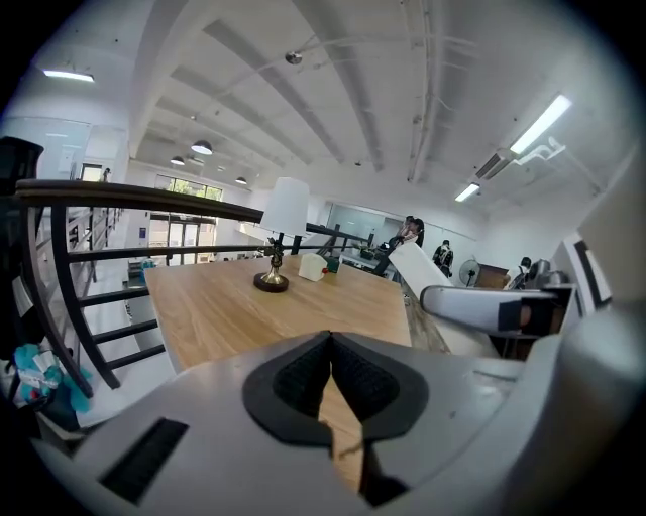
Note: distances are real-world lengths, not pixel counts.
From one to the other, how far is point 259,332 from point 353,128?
14.903 ft

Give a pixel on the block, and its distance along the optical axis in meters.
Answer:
(312, 268), 0.714 meters

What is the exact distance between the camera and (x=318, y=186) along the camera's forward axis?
5.448 m

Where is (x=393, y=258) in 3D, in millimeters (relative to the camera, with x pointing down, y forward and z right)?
(2, 157, 74)

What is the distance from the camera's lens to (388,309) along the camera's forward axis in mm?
602

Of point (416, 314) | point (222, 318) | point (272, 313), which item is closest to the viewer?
point (222, 318)

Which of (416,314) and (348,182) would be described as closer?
(416,314)

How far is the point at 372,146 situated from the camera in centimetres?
345.4

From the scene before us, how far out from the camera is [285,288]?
1.772 feet

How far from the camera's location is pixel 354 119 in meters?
2.805

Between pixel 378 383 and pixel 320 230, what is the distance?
158.3 cm

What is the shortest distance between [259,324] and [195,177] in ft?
23.094

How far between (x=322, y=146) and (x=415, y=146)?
297.1cm

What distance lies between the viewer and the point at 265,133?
12.056 ft

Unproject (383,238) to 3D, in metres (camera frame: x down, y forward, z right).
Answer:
(-0.640, 4.976, 1.977)

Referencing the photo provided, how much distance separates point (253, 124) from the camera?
3.296 meters

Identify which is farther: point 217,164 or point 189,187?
point 217,164

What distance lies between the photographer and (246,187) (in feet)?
19.855
